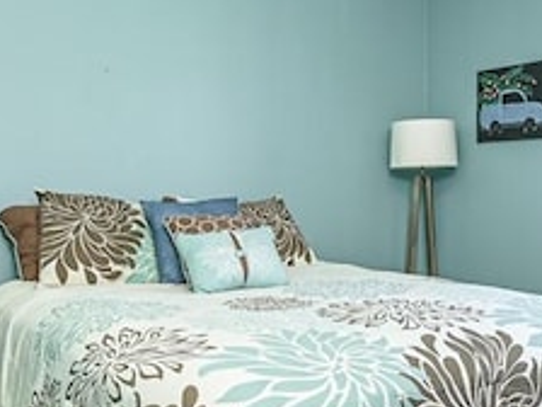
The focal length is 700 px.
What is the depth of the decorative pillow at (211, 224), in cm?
283.0
